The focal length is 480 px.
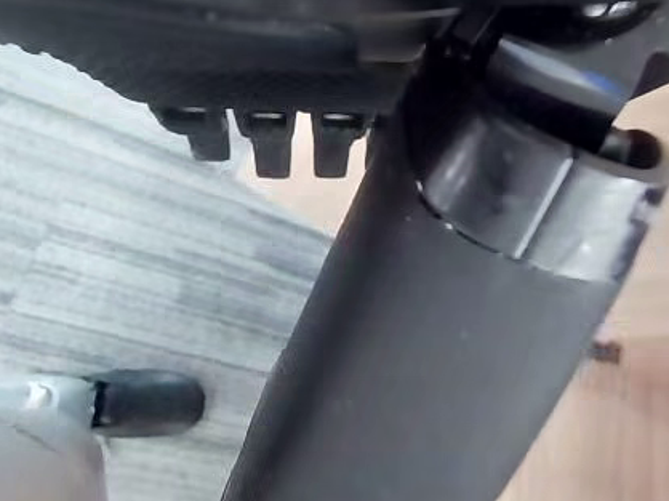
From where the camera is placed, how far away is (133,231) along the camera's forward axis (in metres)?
0.613

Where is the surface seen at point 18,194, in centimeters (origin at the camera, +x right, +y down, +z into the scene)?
(-37.5, -6.7, 57.9)

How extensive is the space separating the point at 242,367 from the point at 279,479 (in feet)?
1.900

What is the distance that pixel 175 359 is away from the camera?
1.952ft

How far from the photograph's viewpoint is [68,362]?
557 mm

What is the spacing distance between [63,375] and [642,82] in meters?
0.619

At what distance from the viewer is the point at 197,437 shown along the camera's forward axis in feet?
1.913

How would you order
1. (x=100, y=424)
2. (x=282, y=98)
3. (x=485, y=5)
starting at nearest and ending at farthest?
(x=485, y=5) → (x=282, y=98) → (x=100, y=424)

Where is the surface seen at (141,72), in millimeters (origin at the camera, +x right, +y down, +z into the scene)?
(-28, -26, 71)

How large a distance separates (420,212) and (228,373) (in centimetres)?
60.3

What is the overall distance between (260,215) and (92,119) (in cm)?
24.6

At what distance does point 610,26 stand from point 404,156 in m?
0.029

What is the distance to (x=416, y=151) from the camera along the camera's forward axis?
50mm

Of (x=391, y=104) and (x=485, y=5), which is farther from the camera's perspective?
(x=391, y=104)

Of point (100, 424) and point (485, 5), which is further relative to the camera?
point (100, 424)

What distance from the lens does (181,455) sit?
1.880ft

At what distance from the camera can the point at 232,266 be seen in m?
0.645

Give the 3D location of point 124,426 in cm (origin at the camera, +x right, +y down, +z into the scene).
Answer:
(-23.1, 19.3, 53.5)

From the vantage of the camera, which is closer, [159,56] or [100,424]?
[159,56]

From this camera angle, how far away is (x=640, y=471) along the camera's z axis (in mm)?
699

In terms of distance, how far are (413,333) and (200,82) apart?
0.164ft

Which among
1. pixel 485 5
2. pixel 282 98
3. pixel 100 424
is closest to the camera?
pixel 485 5

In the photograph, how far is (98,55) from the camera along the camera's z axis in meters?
0.065
